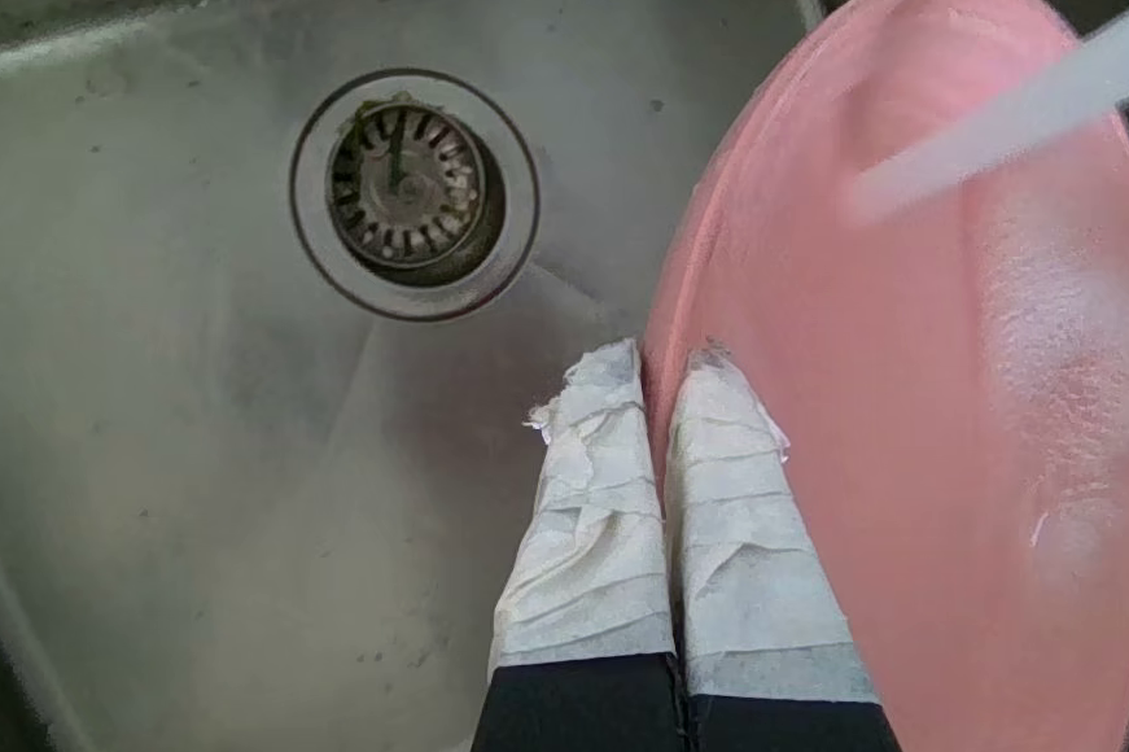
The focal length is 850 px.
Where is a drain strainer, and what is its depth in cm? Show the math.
Position in the image: (415, 211)
Edge pixels: (414, 71), (414, 318)
Size in pixels = 318 - 71 = 247 px
Physical size ~ 11.8 cm
Depth = focal length * physical size / size in pixels = 850 * 11.8 / 247 = 40.6 cm
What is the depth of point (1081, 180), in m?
0.184
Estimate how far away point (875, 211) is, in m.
0.164
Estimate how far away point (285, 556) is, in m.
0.397
